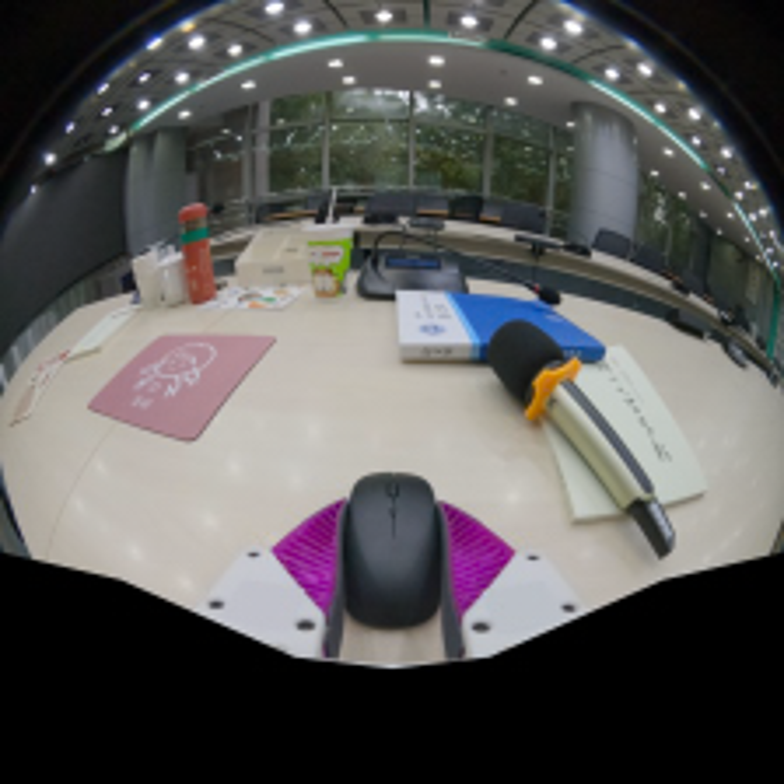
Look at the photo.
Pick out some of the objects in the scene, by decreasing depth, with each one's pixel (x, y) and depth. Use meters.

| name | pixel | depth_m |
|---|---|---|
| black office chair | [425, 204] | 3.858 |
| black office chair | [516, 215] | 2.615 |
| black office chair | [610, 243] | 2.426 |
| black office chair | [467, 208] | 2.416 |
| black office chair | [397, 204] | 2.257 |
| red bottle | [190, 218] | 0.445 |
| blue and white book | [432, 323] | 0.391 |
| pink mouse pad | [173, 386] | 0.309 |
| microphone with black foam | [523, 358] | 0.264 |

